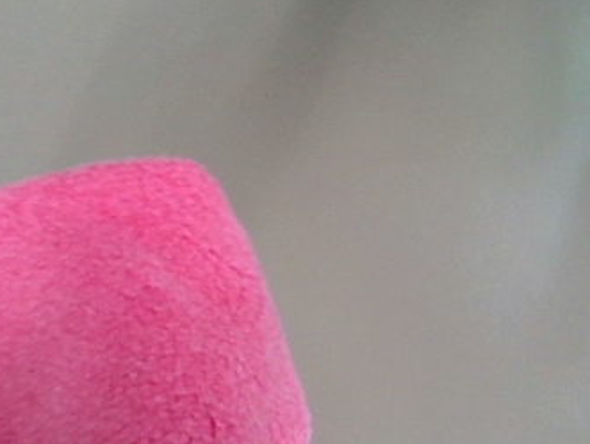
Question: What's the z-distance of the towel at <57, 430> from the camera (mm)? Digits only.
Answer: 127

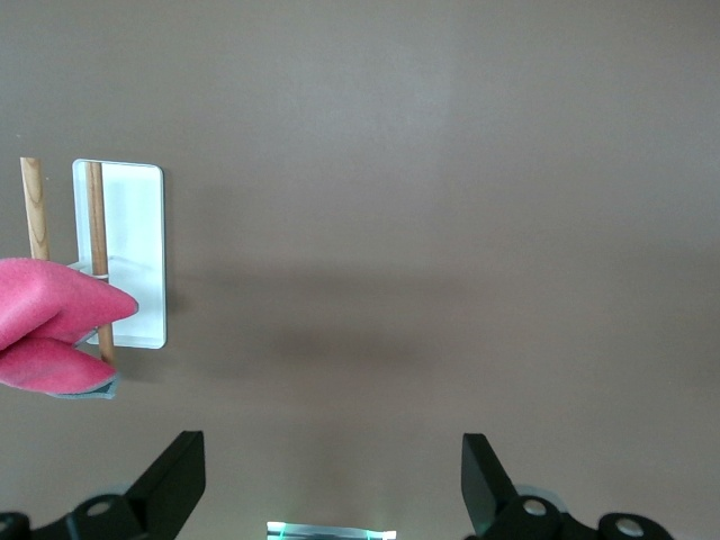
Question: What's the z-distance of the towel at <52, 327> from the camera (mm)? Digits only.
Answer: 426

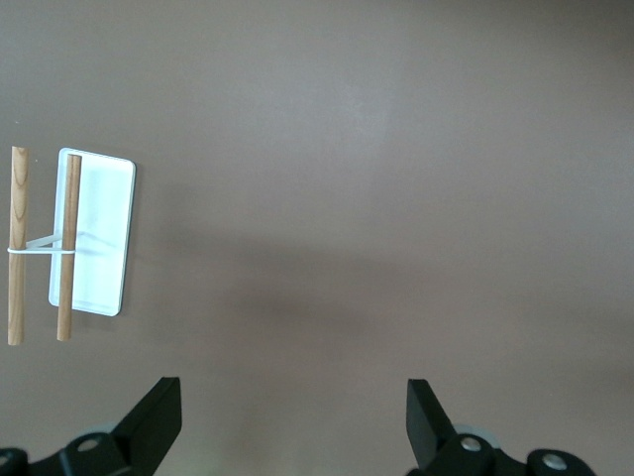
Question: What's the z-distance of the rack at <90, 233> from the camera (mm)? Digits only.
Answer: 569

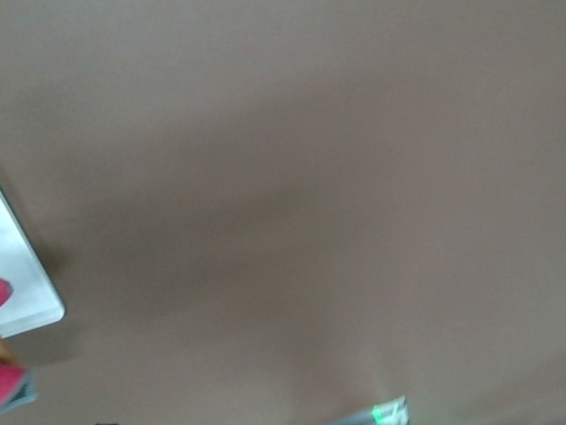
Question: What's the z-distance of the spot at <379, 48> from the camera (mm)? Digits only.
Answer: 502

